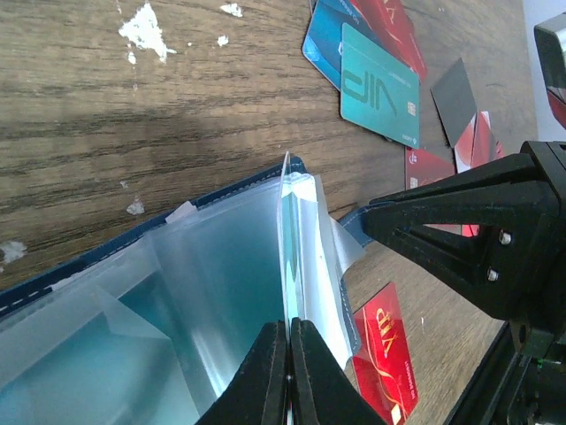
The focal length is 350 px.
Need depth of pixel (89, 33) from the camera. Answer: 10.2 cm
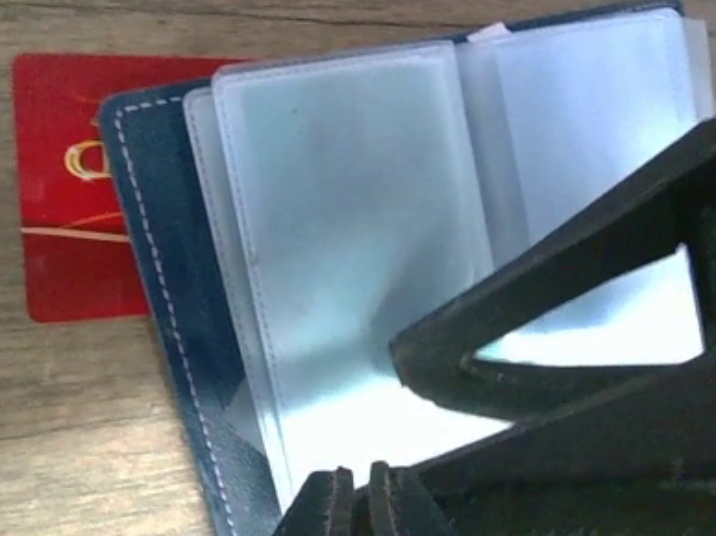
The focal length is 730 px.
Need depth of pixel (518, 494) from the camera. Answer: 8.5 cm
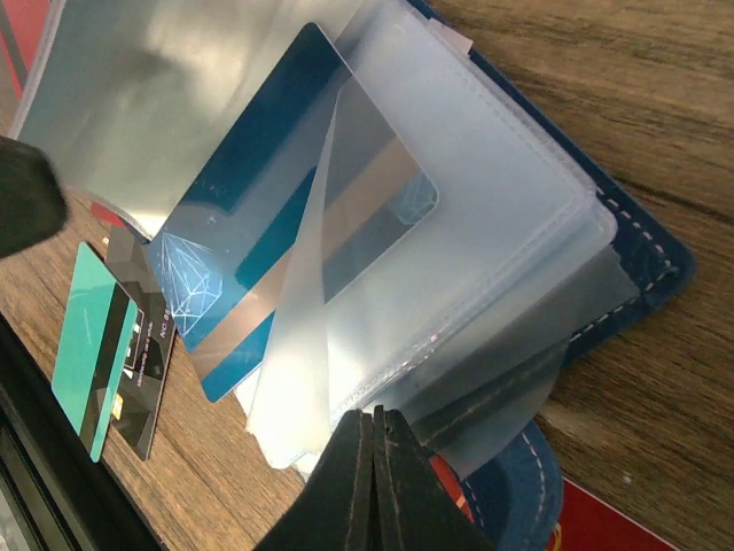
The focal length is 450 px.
Need depth of pixel (205, 514) from the camera. Answer: 15.5 cm
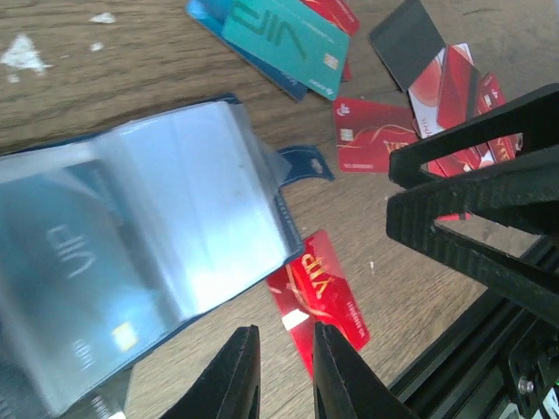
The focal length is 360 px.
Need depth of pixel (11, 261) from the camera. Answer: 12.8 cm
